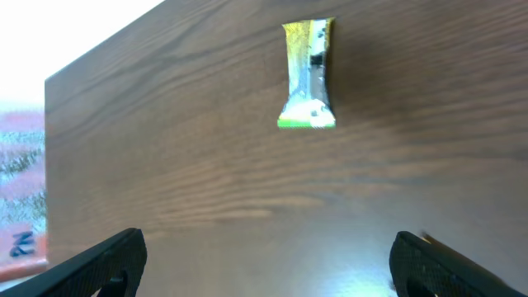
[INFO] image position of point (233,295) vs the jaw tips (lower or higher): lower
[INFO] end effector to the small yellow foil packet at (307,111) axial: 0.193 m
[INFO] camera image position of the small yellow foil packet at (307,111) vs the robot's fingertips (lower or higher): higher
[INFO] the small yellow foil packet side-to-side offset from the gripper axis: right: 0.043 m
